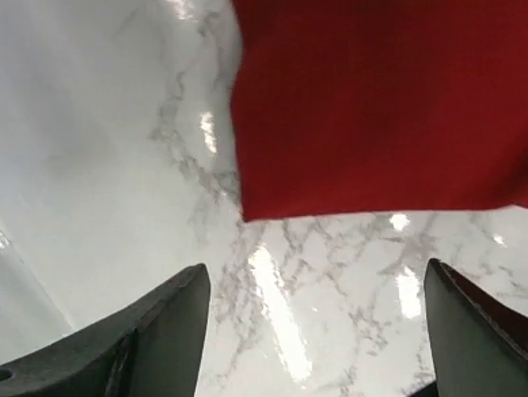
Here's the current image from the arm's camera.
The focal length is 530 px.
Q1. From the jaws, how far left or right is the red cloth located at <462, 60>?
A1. 0.046 m to the right

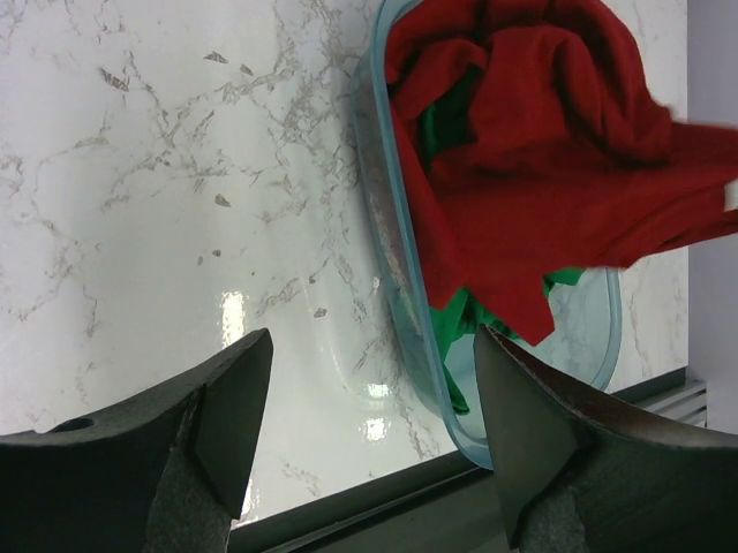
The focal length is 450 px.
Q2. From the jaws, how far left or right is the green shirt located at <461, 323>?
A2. 0.073 m to the right

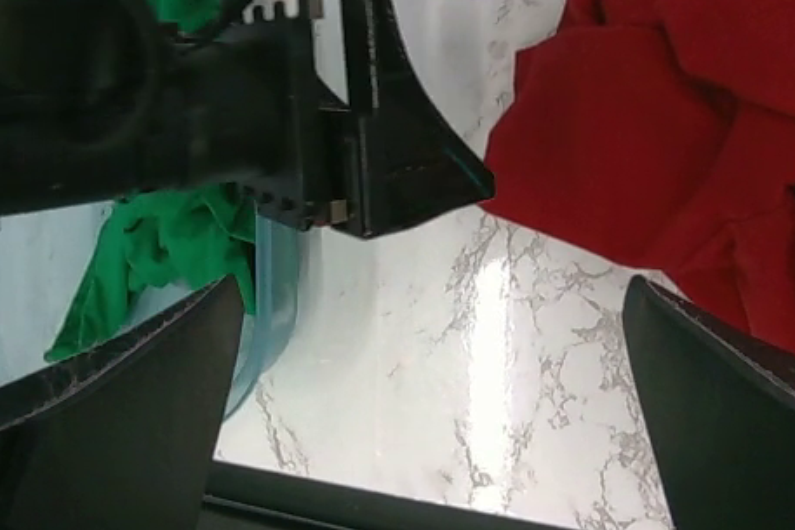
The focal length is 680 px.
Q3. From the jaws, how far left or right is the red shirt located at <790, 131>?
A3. 0.156 m to the right

